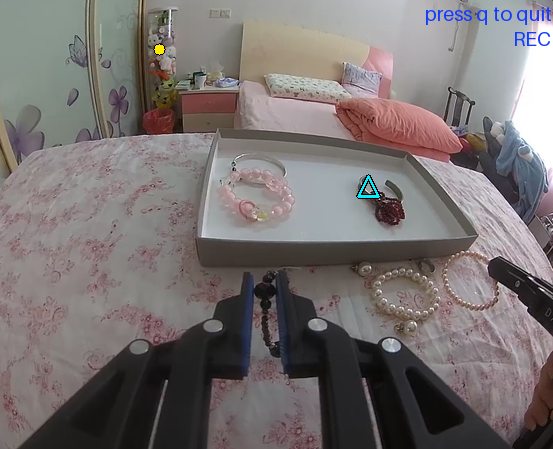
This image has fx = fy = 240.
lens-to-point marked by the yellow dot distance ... 1.343m.
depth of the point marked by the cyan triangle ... 0.317m.
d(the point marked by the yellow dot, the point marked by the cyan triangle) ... 1.964m.
